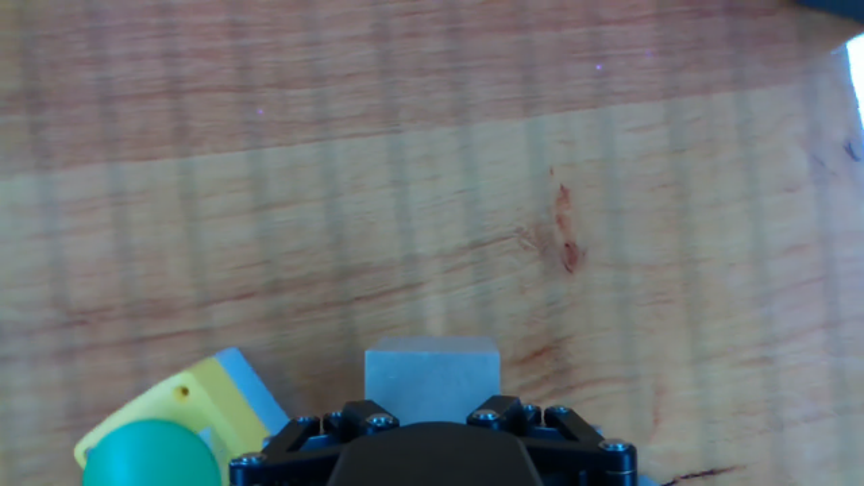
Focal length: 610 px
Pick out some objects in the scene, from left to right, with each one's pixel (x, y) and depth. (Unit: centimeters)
- green ball: [149, 452]; 26.6 cm
- yellow and blue block: [189, 425]; 28.1 cm

